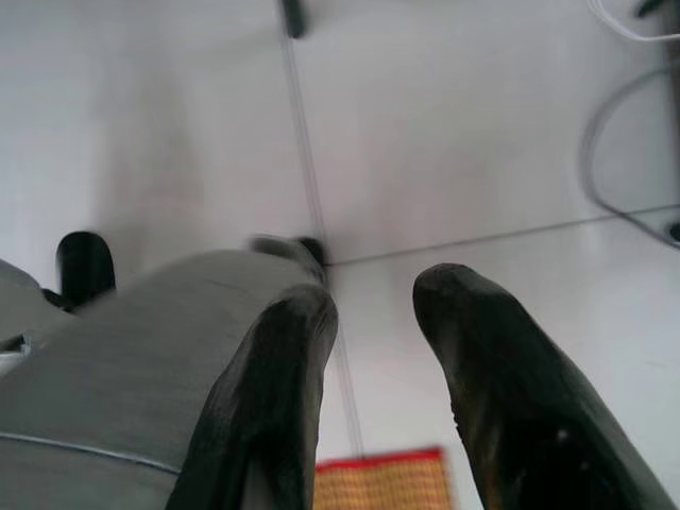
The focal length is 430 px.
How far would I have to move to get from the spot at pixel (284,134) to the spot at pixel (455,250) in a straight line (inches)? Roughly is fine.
11 inches
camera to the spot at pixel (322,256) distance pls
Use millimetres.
593 millimetres
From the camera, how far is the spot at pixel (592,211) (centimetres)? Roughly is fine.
58 centimetres
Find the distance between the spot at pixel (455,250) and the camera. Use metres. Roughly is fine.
0.59 metres
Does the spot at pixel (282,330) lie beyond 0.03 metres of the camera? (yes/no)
yes
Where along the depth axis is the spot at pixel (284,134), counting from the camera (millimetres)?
610 millimetres
